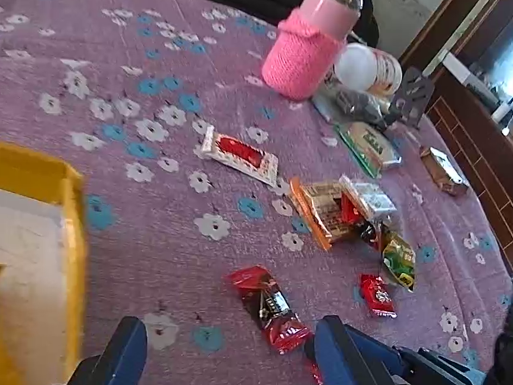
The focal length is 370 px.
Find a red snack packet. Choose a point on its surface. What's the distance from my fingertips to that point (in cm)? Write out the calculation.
Where the fingertips would meet: pixel (229, 323), depth ≈ 13.1 cm
Red snack packet: pixel (259, 293), depth ≈ 23.0 cm
Ahead = object depth − fingertip depth = 23.0 − 13.1 = 9.9 cm
Right of the fingertips ≈ 1.9 cm
Down from the fingertips ≈ 0.7 cm
Straight-line distance = √(ahead² + right² + down²) = √(9.9² + 1.9² + 0.7²) = 10.1 cm
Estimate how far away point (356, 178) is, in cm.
38.6
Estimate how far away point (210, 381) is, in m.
0.193
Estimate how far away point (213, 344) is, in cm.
20.8
